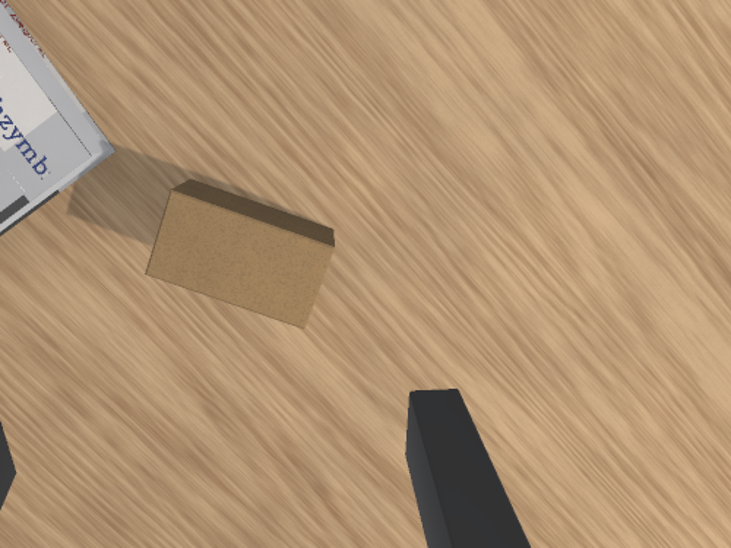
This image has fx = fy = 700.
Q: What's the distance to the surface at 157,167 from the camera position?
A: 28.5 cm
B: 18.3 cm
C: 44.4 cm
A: A
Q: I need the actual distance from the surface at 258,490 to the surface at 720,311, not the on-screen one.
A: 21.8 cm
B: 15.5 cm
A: A
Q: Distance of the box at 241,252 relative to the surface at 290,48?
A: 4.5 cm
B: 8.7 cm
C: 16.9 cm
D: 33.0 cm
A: B
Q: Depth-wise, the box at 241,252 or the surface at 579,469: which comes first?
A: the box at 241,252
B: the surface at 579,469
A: A
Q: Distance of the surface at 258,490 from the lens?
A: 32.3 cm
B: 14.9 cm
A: A
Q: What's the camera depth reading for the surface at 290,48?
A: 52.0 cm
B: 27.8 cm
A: B
